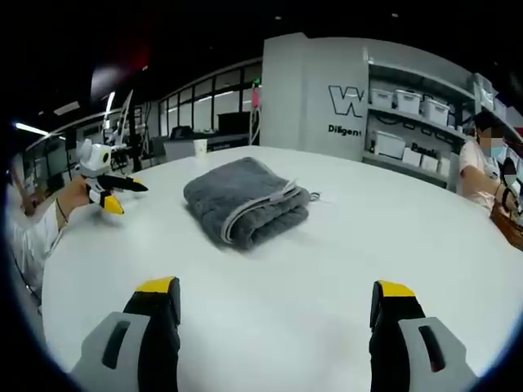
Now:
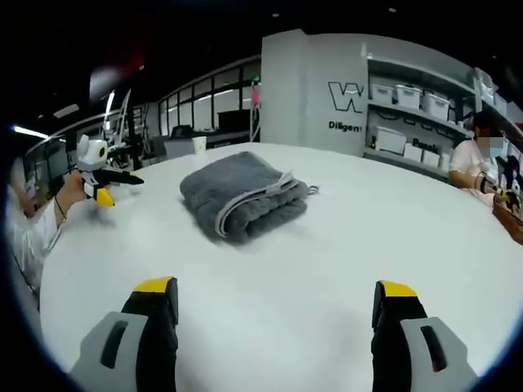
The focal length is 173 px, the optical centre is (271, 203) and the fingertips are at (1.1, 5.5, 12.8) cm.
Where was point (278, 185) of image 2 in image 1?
[282, 193]
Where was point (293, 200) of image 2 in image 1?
[296, 207]
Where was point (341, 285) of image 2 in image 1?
[342, 290]
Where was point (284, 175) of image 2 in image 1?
[289, 184]
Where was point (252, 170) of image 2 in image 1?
[255, 177]
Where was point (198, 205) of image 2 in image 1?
[203, 212]
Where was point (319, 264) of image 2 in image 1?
[321, 269]
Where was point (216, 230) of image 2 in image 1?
[222, 237]
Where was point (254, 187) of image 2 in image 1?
[259, 195]
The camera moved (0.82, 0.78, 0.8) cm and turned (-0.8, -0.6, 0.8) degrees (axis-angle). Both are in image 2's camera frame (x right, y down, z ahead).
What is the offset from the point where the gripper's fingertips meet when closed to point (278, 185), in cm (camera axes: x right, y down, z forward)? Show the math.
Match in image 1: (282, 193)
Lens distortion: small
Corrected for the turn = (282, 193) rotated by (0.8, 0.6, -0.8) degrees = (284, 190)
Parallax in x = 284 - 278 = 6 px, too small to triangulate
Estimated depth: about 25.3 cm
Right of the camera = (x - centre x) * depth / focal length = (278 - 271) * 25.3 / 173 = 1.0 cm
Down from the camera = (y - centre y) * depth / focal length = (185 - 203) * 25.3 / 173 = -2.6 cm
From the fingertips = (right, down, depth) - fingertips = (1.0, -2.6, 25.3) - (1.1, 5.5, 12.8) = (-0.1, -8.1, 12.5) cm
Between the fingers? no
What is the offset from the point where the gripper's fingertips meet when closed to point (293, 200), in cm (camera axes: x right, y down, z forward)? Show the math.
Match in image 1: (296, 207)
Lens distortion: small
Corrected for the turn = (296, 207) rotated by (0.8, 0.6, -0.8) degrees = (298, 204)
Parallax in x = 298 - 293 = 5 px, too small to triangulate
Estimated depth: about 27.9 cm
Right of the camera = (x - centre x) * depth / focal length = (293 - 271) * 27.9 / 173 = 3.5 cm
Down from the camera = (y - centre y) * depth / focal length = (200 - 203) * 27.9 / 173 = -0.5 cm
From the fingertips = (right, down, depth) - fingertips = (3.5, -0.5, 27.9) - (1.1, 5.5, 12.8) = (2.4, -6.0, 15.1) cm
Between the fingers? no
